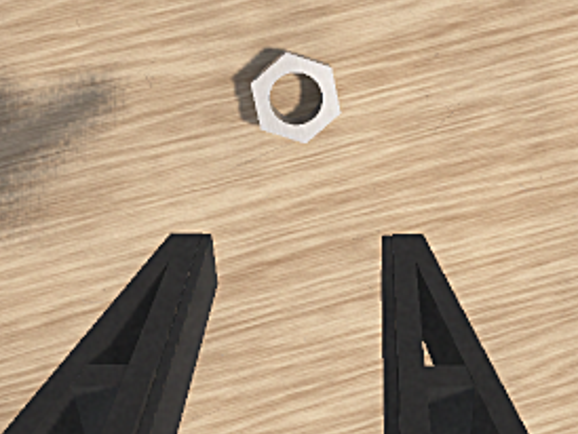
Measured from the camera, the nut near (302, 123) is 23.3 cm away.
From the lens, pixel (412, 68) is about 24.0 cm away.
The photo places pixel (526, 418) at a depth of 28.1 cm.
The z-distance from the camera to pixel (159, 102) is 24.2 cm.
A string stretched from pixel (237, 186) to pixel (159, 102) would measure 3.8 cm.
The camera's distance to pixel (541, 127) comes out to 24.6 cm.
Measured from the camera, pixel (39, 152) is 24.7 cm away.
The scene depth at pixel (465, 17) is 23.5 cm.
